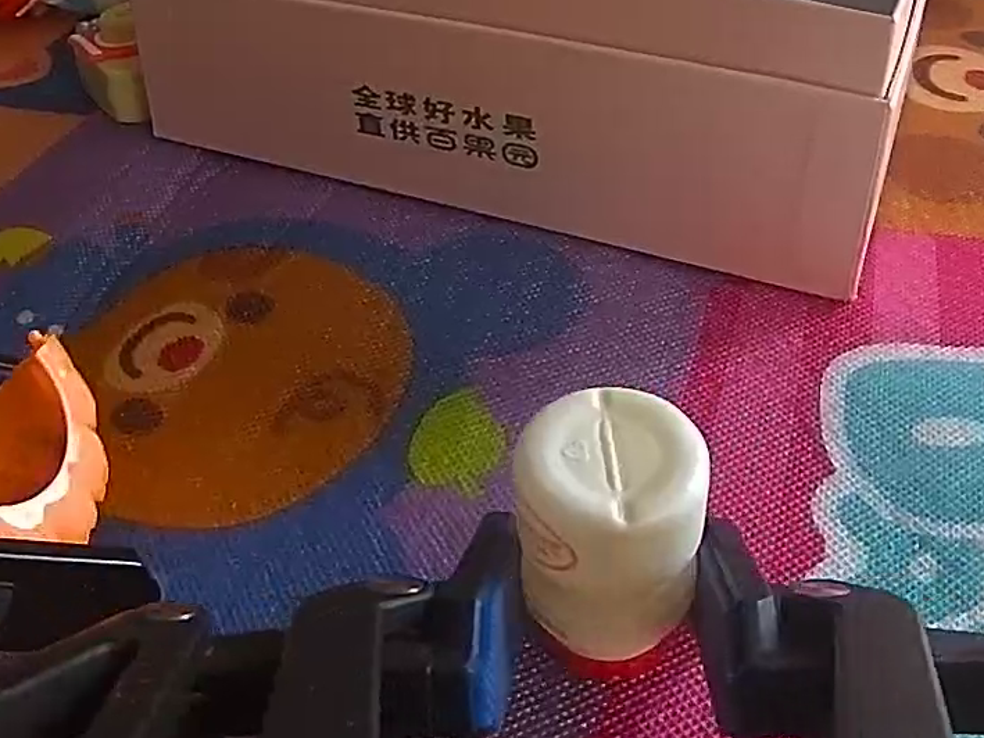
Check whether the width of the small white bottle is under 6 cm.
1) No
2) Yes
2
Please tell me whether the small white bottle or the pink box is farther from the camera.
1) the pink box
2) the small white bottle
1
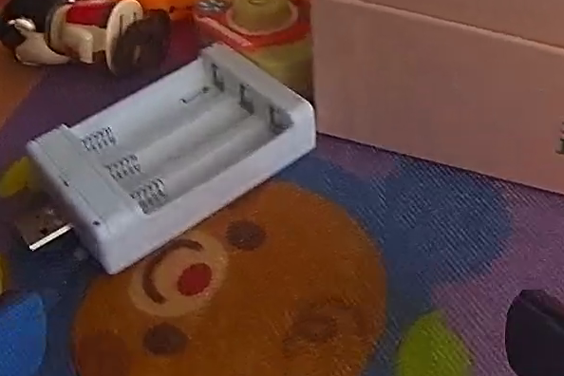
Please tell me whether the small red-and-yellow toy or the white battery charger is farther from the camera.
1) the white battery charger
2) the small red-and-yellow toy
2
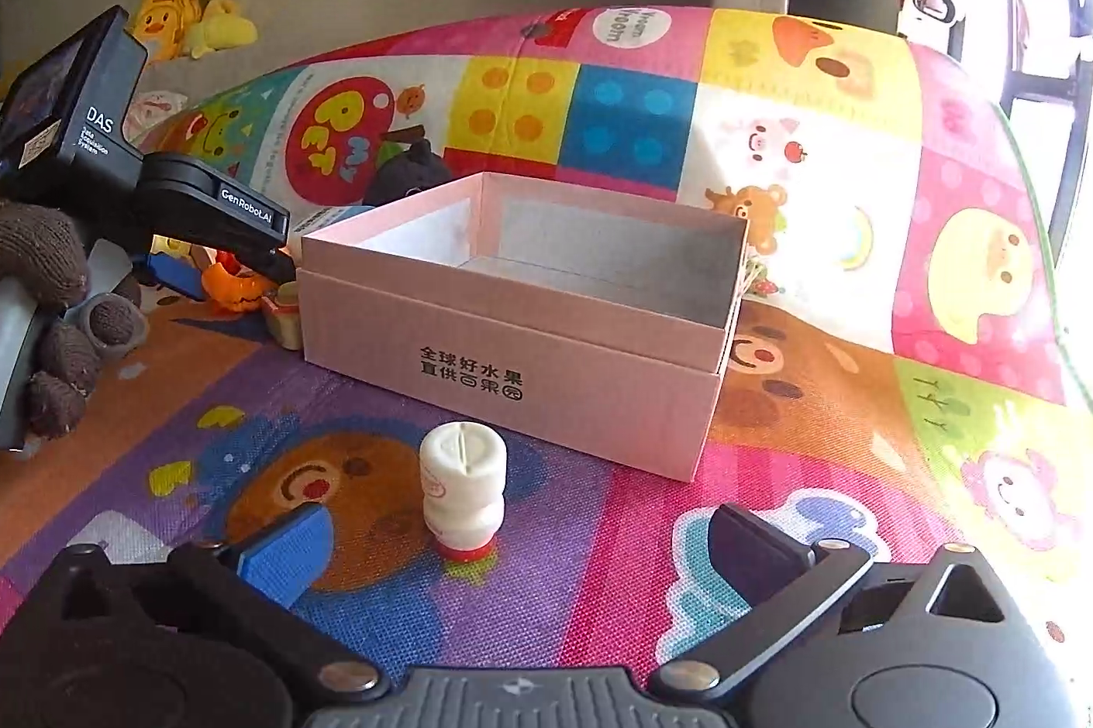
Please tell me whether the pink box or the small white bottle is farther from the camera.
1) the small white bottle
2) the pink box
2
